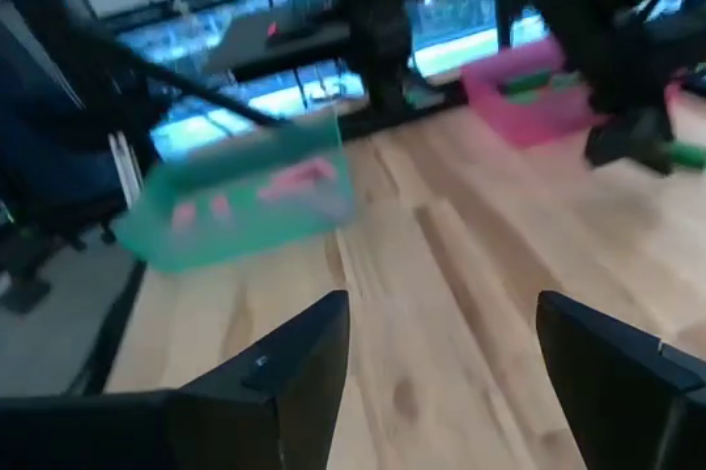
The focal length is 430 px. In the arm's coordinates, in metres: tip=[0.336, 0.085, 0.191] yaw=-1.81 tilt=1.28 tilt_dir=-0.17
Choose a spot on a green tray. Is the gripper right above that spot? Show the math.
Green tray: pixel (279, 203)
Spot straight below the gripper: below the image
Gap right in the image ≈ -0.190 m
Gap up in the image ≈ 0.306 m
Image right, in the arm's axes = (cos(yaw), sin(yaw)) = (cos(-1.81), sin(-1.81)) = (-0.237, -0.972)
Image up, in the arm's axes = (-sin(yaw), cos(yaw)) = (0.972, -0.237)
Move = gap right × image right + gap up × image up = -0.190 × (-0.237, -0.972) + 0.306 × (0.972, -0.237) = (0.342, 0.112) m
Goal = tip + move = (0.336, 0.085) + (0.342, 0.112) = (0.678, 0.197) m
Distance to move = √(0.342² + 0.112²) = 0.360 m
Lined up (within 0.02 m)? 0.360 ≥ 0.02, so no
